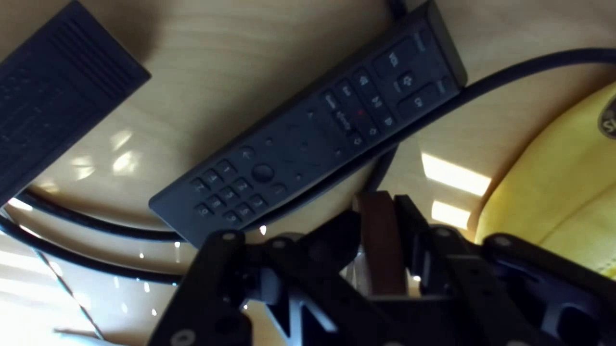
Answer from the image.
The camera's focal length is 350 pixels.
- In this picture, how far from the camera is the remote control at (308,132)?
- 17.3 centimetres
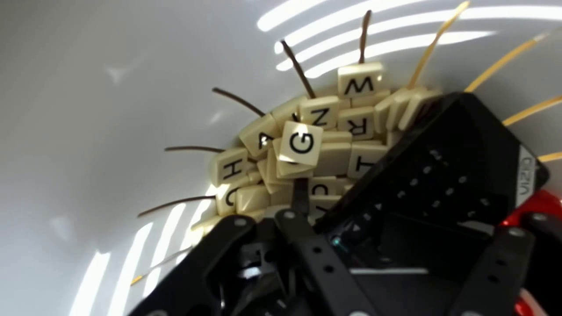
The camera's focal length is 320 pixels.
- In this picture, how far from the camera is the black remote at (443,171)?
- 13.4 centimetres
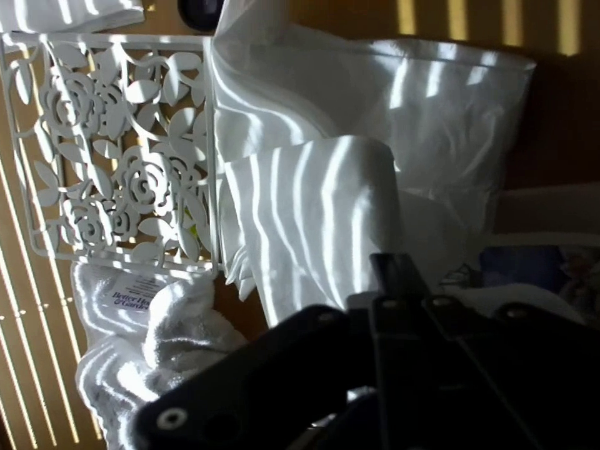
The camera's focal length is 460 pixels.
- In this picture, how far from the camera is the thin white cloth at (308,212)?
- 19.9 centimetres
